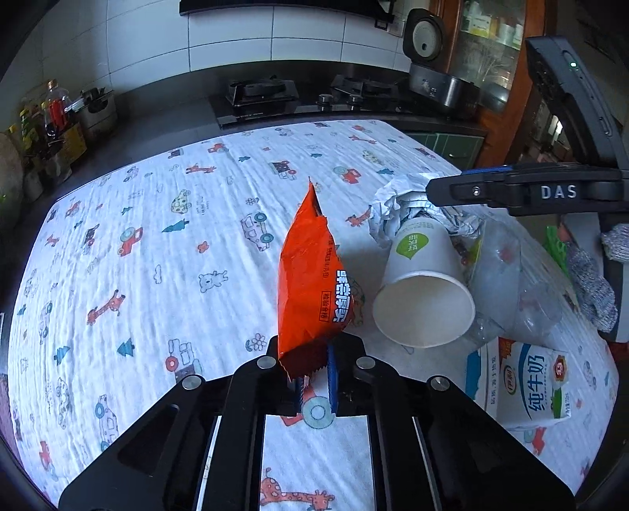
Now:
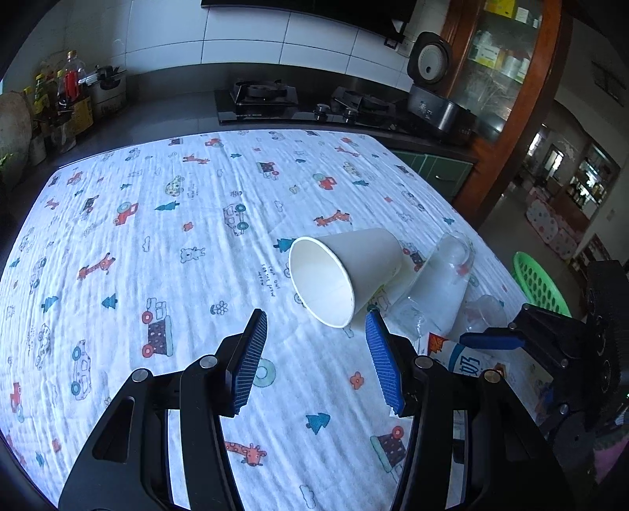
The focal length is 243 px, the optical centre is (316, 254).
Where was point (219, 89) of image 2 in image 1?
[213, 94]
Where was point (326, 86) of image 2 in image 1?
[323, 75]
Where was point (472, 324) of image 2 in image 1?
[529, 317]
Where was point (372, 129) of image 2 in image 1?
[378, 113]
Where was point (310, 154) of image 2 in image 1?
[324, 147]
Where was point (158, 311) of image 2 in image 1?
[184, 355]
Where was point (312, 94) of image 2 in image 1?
[311, 85]
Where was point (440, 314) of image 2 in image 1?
[500, 311]
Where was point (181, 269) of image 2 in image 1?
[202, 301]
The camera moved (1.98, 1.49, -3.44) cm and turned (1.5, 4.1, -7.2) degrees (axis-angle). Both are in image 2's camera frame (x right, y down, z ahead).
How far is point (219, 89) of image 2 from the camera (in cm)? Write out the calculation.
In image 1: (213, 94)
Lens distortion: too large to triangulate
Depth by eye ≈ 75.3 cm
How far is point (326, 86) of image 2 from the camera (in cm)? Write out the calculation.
In image 1: (323, 75)
Lens distortion: too large to triangulate
Depth by eye ≈ 92.6 cm
